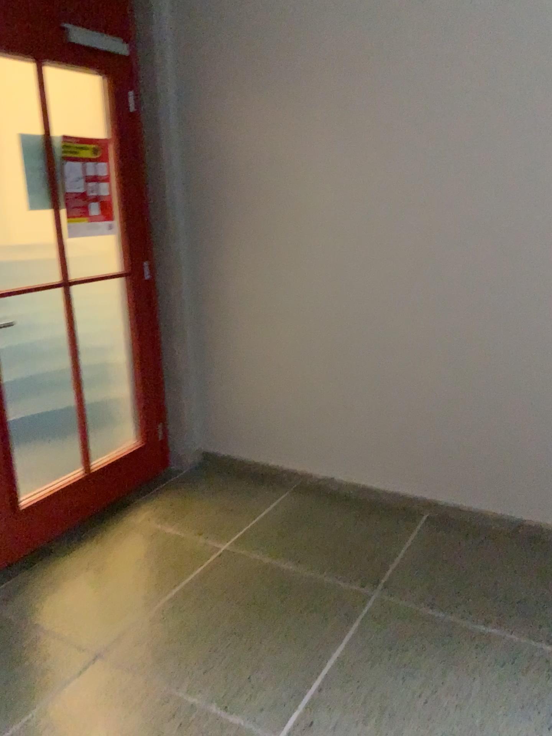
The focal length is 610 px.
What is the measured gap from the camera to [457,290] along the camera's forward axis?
257 cm

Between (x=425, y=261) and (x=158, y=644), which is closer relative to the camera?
(x=158, y=644)

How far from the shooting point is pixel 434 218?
8.34ft

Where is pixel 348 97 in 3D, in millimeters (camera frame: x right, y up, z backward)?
(310, 1113, -2600)

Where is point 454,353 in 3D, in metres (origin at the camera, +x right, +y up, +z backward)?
(0.77, 0.03, -2.64)

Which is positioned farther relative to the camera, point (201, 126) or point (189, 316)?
point (189, 316)

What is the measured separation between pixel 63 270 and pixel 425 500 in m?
1.93

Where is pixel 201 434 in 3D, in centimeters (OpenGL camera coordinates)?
(-42, -42, -349)

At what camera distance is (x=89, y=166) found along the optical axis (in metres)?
2.67

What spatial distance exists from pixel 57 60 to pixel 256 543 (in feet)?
7.01

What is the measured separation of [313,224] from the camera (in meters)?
2.83

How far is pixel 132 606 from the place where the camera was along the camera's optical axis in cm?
221

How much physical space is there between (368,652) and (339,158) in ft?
6.43

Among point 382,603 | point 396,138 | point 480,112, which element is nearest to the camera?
point 382,603

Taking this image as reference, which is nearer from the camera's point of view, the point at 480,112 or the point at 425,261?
the point at 480,112

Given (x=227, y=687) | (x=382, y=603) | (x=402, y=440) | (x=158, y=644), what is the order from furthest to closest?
1. (x=402, y=440)
2. (x=382, y=603)
3. (x=158, y=644)
4. (x=227, y=687)

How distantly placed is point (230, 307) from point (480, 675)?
200cm

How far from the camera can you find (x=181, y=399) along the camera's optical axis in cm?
337

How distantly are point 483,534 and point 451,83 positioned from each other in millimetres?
1844

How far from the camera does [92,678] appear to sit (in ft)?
6.19

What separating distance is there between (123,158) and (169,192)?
0.99 ft

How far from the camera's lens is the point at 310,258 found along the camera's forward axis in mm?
2877

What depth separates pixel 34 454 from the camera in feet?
8.41
